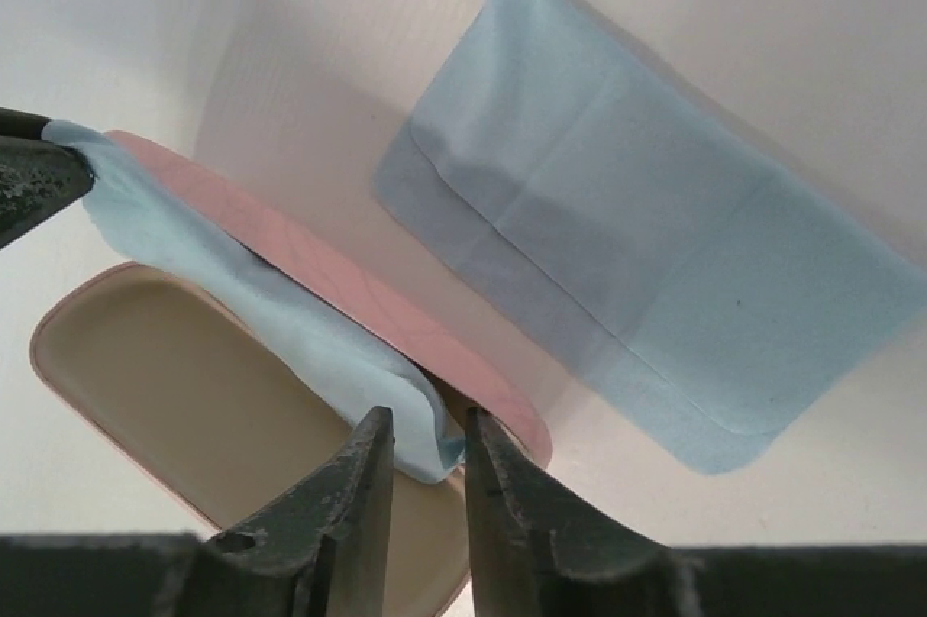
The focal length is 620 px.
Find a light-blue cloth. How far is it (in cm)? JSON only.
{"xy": [709, 293], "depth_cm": 16.5}
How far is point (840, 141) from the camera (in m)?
0.149
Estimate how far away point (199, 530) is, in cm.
25.1
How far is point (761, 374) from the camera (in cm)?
16.4
